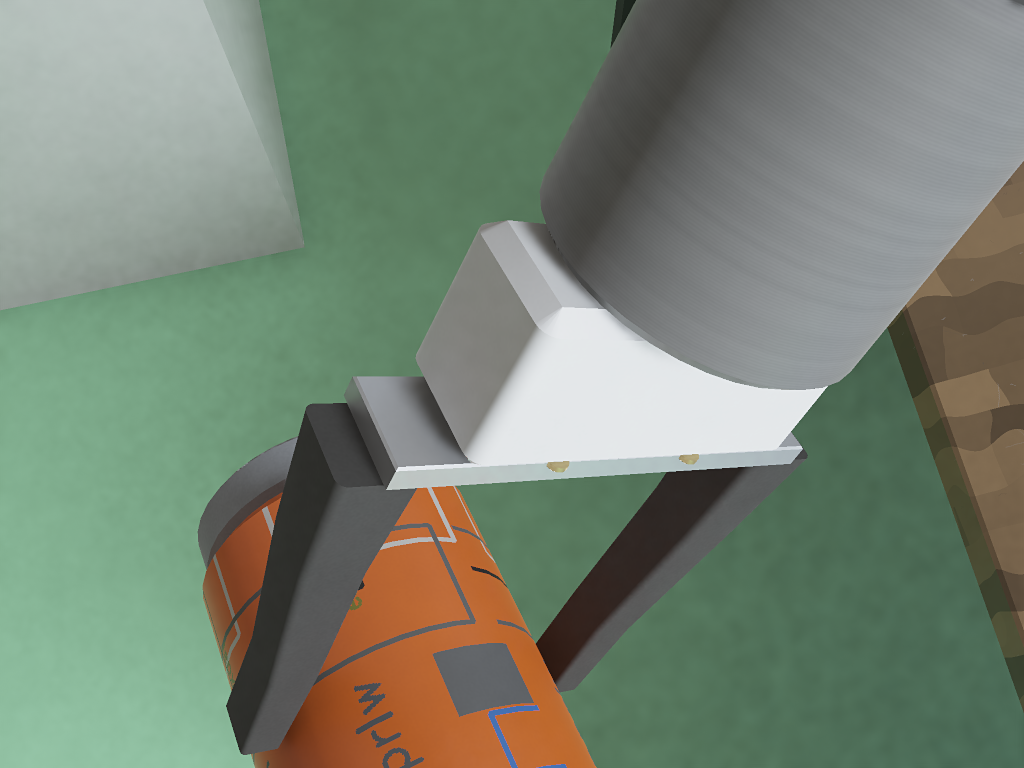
- closer: the jar at (399, 643) or the spot at (776, 392): spot at (776, 392)
- camera distance the spot at (195, 513) minus the spot at (553, 757) (m): 1.16
- lens-to-spot at (1016, 265) distance (m): 0.61
